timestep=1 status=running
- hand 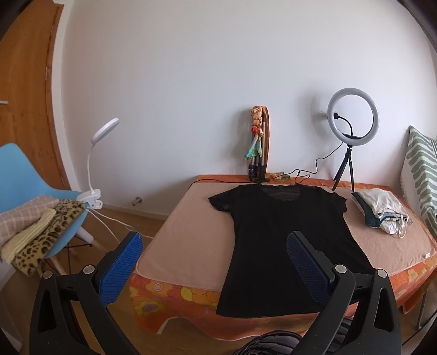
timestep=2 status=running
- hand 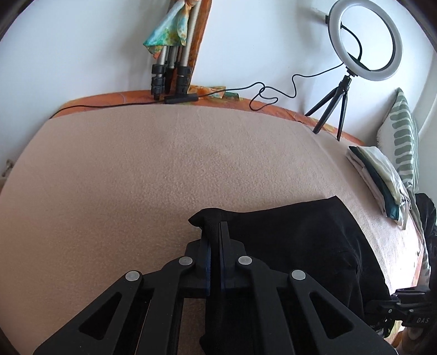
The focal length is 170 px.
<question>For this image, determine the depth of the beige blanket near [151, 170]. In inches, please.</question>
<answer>About 7 inches</answer>
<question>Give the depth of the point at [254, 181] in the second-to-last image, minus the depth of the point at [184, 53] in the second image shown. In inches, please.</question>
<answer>20 inches</answer>
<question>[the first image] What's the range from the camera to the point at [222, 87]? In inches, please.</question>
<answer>About 27 inches</answer>
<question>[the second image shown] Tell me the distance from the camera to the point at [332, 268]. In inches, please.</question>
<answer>About 5 inches</answer>
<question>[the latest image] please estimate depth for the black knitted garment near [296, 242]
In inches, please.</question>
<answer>About 5 inches</answer>
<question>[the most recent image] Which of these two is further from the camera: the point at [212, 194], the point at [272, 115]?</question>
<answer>The point at [272, 115]</answer>
